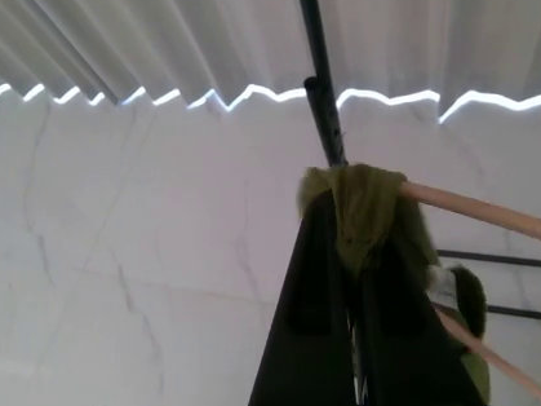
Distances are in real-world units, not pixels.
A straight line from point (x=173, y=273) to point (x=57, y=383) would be 44.5 centimeters long.
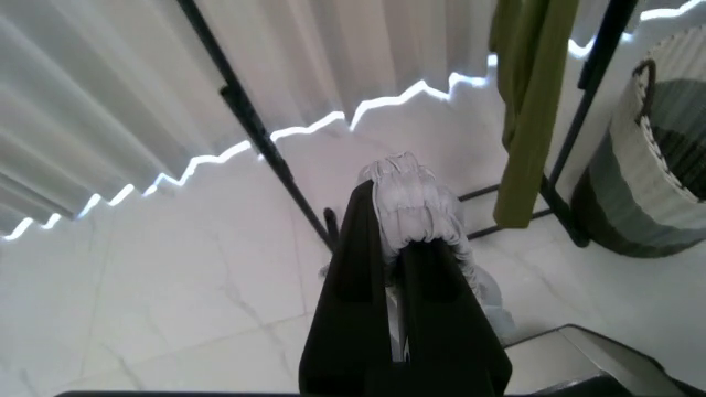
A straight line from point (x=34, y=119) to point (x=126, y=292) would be 67.0 centimeters long.
